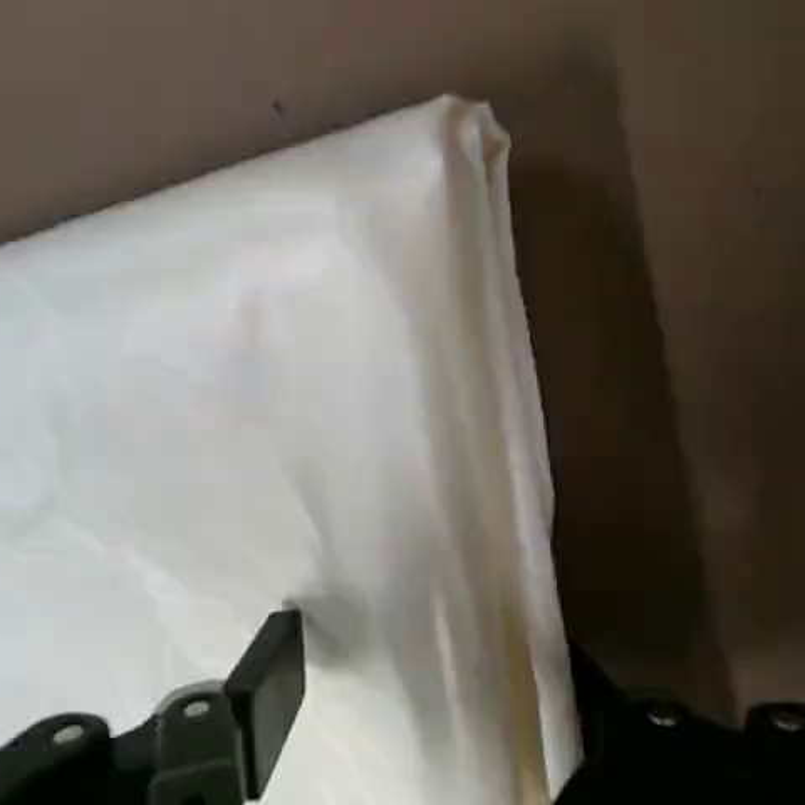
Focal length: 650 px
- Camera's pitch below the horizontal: 61 deg
